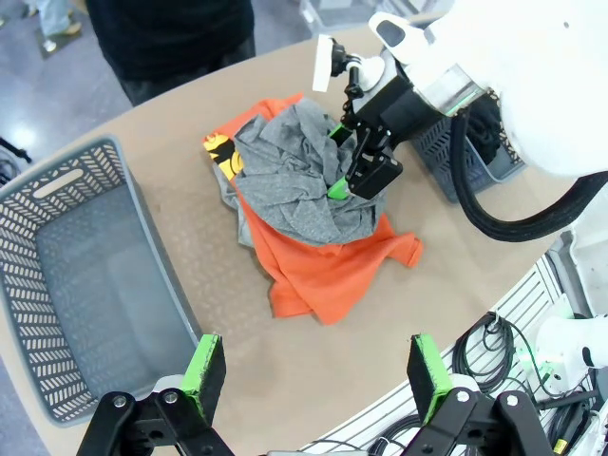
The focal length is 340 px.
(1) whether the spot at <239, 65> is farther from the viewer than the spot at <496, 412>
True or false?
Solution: True
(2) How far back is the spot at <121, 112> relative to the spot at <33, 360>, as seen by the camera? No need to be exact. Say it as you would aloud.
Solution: One hundred ten centimetres
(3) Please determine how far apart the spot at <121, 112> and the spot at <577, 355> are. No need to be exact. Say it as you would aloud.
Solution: One hundred eighty-seven centimetres
